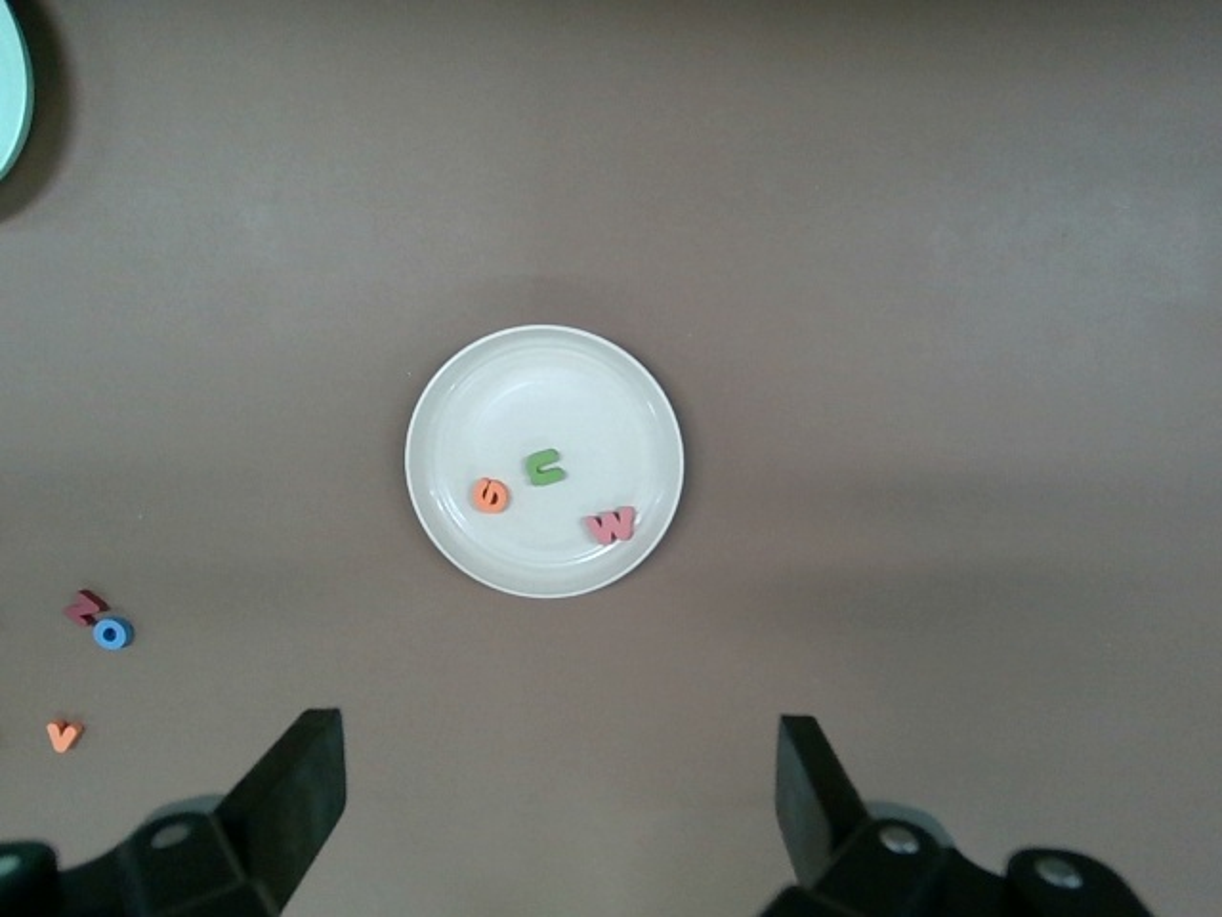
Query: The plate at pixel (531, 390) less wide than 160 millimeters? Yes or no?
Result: No.
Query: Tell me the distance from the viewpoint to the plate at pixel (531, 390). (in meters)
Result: 0.54 meters.
